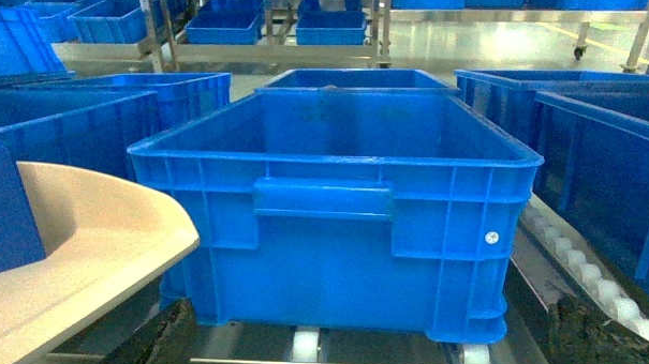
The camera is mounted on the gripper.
(1) Should the TCP slide left or right to align with the tray located at (75, 261)?
Solution: left
(2) After going 400 mm forward, am I still short of the tray located at (75, 261)? Write 1 for yes and 0 for no.
Solution: 0
